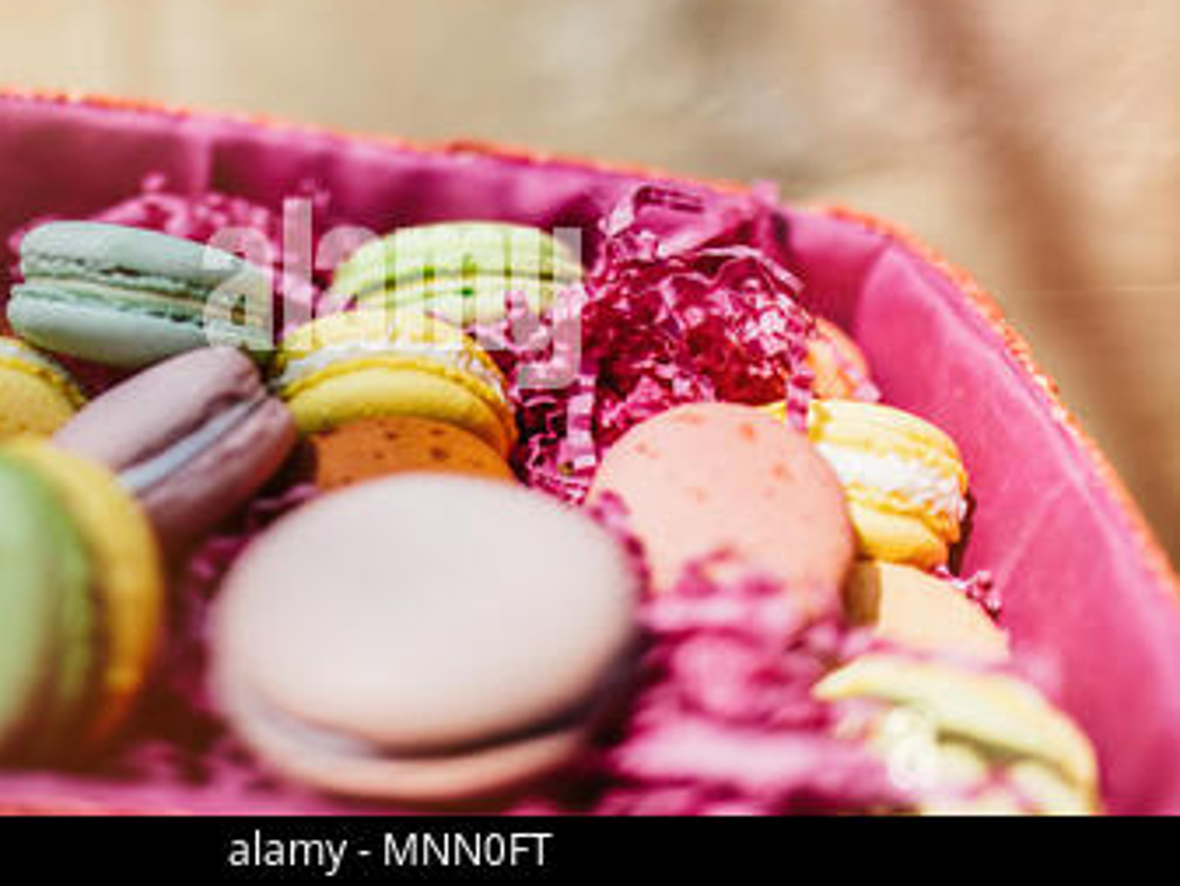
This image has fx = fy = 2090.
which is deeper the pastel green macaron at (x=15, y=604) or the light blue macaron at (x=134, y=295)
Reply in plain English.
Out of the pastel green macaron at (x=15, y=604) and the light blue macaron at (x=134, y=295), the one further from the camera is the light blue macaron.
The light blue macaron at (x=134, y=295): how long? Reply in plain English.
Based on the photo, the length of the light blue macaron at (x=134, y=295) is estimated at 0.040 meters.
